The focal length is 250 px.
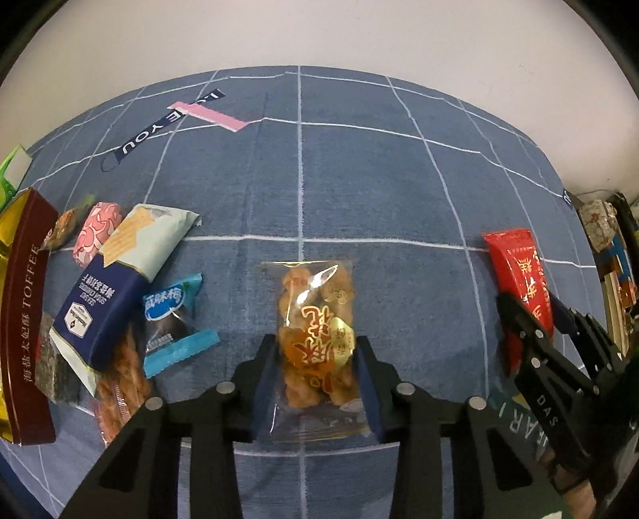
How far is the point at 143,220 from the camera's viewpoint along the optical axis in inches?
4.95

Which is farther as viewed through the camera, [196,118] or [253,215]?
[196,118]

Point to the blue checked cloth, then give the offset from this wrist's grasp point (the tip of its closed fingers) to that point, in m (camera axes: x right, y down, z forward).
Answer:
[360,180], offset (0.034, -0.107, 0.042)

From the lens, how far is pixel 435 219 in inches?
6.60

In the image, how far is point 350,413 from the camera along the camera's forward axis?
4.10 inches

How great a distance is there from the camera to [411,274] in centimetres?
14.9

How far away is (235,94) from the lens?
210 mm

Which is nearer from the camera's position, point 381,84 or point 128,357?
point 128,357

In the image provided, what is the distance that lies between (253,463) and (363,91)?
0.361 metres

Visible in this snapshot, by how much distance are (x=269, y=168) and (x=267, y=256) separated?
0.073m

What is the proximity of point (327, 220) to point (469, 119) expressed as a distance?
300mm

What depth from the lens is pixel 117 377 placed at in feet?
0.298

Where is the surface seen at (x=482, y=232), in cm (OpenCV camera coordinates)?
(14.1, -3.6, 17.0)

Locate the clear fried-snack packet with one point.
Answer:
(318,331)

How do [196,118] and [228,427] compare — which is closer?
[228,427]

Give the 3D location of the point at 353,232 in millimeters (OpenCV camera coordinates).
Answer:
(25, -28, 155)

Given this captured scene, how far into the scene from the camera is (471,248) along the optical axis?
162 mm

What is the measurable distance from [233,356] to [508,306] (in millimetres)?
184

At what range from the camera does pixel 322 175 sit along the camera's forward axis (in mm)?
171
